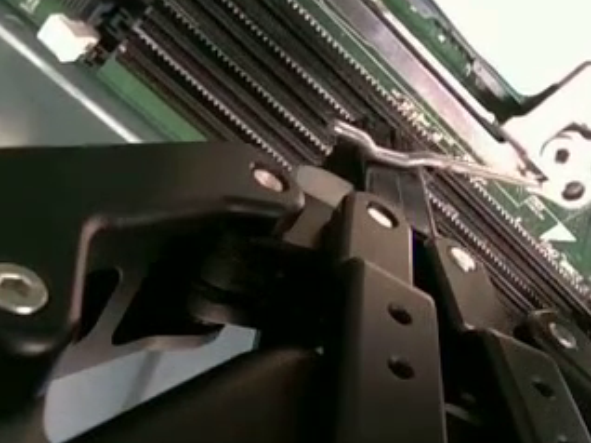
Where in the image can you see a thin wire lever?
(406, 159)

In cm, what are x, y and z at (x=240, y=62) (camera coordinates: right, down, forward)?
(-1.2, -3.5, 17.1)

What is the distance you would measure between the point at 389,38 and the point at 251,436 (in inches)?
4.29

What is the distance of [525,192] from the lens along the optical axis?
0.590ft

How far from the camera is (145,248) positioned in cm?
10.0

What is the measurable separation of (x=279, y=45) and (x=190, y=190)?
2.80 inches

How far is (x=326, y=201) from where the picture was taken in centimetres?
13.5

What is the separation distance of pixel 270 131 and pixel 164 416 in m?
0.112

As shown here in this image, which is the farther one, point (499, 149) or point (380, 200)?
point (499, 149)

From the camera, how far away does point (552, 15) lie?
0.149 m

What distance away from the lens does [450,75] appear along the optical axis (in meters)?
0.166

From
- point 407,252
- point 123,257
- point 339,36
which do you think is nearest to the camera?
point 123,257

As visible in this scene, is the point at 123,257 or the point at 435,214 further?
the point at 435,214

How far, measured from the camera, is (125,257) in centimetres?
9.7

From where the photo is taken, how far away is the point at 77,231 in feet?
0.284

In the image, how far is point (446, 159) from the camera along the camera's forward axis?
17.3 cm

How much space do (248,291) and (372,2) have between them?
7.4 cm

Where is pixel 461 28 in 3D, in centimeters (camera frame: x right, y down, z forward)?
(3.4, -3.9, 15.3)
